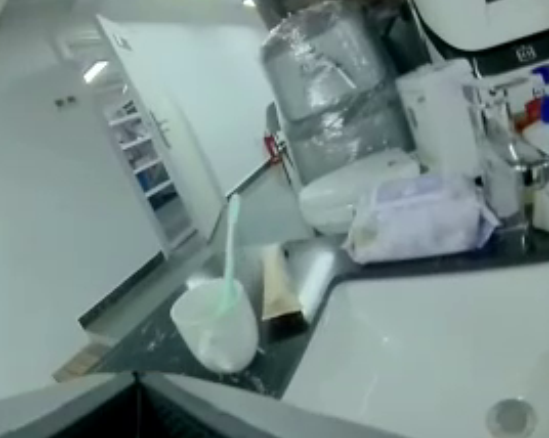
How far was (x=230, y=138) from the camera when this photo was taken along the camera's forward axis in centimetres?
358.8

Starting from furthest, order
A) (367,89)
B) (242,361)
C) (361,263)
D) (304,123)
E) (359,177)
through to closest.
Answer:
(304,123), (367,89), (359,177), (361,263), (242,361)

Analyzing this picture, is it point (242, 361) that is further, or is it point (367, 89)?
point (367, 89)

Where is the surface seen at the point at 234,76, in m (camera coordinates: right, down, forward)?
(-0.428, -1.864, 3.917)

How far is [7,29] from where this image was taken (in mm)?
1448

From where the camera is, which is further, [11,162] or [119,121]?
[119,121]

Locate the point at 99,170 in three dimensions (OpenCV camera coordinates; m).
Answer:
(-1.254, -0.368, 2.003)

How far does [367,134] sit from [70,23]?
247.0 centimetres

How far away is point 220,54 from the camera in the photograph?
3.77 m

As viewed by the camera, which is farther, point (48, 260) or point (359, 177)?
point (48, 260)

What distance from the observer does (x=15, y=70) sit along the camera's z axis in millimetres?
1487

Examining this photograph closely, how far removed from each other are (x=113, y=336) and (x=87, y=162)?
1256 mm

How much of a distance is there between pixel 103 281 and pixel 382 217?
79.52 inches

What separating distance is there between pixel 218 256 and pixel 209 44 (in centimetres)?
381.3

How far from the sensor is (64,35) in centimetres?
188.7

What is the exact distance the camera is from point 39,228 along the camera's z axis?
60.11 inches

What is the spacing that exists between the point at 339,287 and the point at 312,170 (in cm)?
114.8

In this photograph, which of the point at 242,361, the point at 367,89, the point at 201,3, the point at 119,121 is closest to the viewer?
the point at 242,361

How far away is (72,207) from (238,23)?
4005 mm

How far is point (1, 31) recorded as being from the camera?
1.40 m

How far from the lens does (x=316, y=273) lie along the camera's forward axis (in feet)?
1.52

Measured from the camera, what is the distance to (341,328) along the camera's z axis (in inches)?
13.74

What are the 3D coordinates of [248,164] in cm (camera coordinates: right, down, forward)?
(-29.2, -66.0, 382.9)
